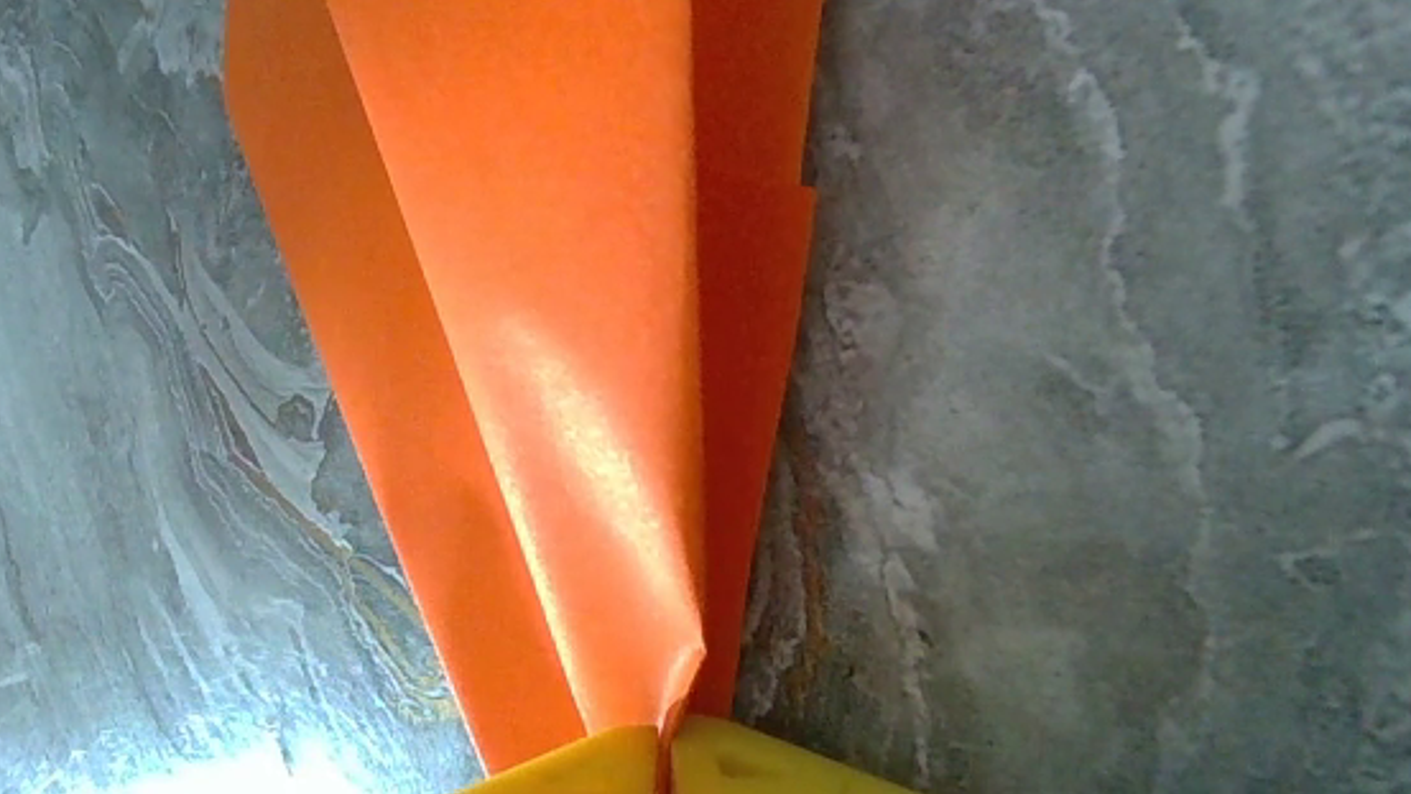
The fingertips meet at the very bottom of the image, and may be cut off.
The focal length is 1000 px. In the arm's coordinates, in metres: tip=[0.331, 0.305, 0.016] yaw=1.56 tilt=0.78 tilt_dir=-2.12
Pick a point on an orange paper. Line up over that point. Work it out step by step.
Orange paper: at (524, 6)
Spot straight below the gripper: (689, 760)
Gap right in the image ≈ -0.010 m
Gap up in the image ≈ 0.070 m
Image right, in the arm's axes = (cos(yaw), sin(yaw)) = (cos(1.56), sin(1.56)) = (0.011, 1.000)
Image up, in the arm's axes = (-sin(yaw), cos(yaw)) = (-1.000, 0.011)
Move = gap right × image right + gap up × image up = -0.010 × (0.011, 1.000) + 0.070 × (-1.000, 0.011) = (-0.070, -0.009) m
Target = tip + move = (0.331, 0.305) + (-0.070, -0.009) = (0.261, 0.296) m
Length of the move = √((-0.070)² + (-0.009)²) = 0.071 m
Lined up before moving (within 0.02 m)? 0.071 ≥ 0.02, so no
